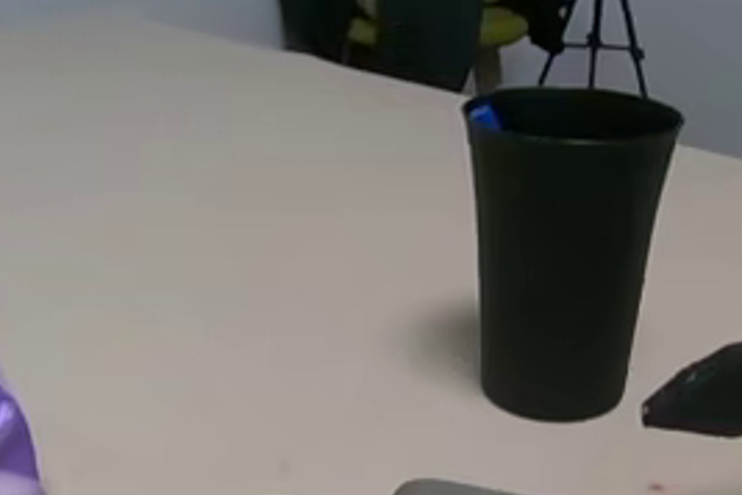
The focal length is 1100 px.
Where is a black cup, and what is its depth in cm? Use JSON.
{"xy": [568, 159], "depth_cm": 37.1}
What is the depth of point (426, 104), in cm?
87.8
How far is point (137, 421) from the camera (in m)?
0.421
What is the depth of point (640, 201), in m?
0.389
